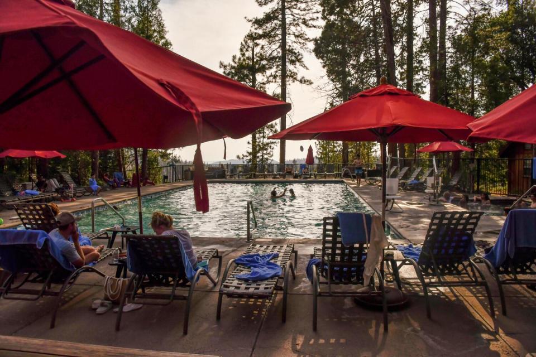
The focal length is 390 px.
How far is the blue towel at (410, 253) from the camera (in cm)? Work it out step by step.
Endpoints: (395, 246), (420, 254)
Actual size: about 32.9 cm
Size in the image = sqrt((420 - 395)^2 + (254 - 246)^2) = 26 px
Distance from the camera = focal length * actual size / size in the image = 390 * 32.9 / 26 = 493.5 cm
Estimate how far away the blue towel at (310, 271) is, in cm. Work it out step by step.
Endpoints: (319, 258), (309, 281)
Actual size: about 26.8 cm
Size in the image = sqrt((319 - 309)^2 + (281 - 258)^2) = 25 px
Distance from the camera = focal length * actual size / size in the image = 390 * 26.8 / 25 = 418.1 cm
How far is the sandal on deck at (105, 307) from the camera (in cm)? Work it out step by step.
Endpoints: (95, 307), (112, 307)
Actual size: about 16.6 cm
Size in the image = 112 - 95 = 17 px
Distance from the camera = focal length * actual size / size in the image = 390 * 16.6 / 17 = 380.8 cm
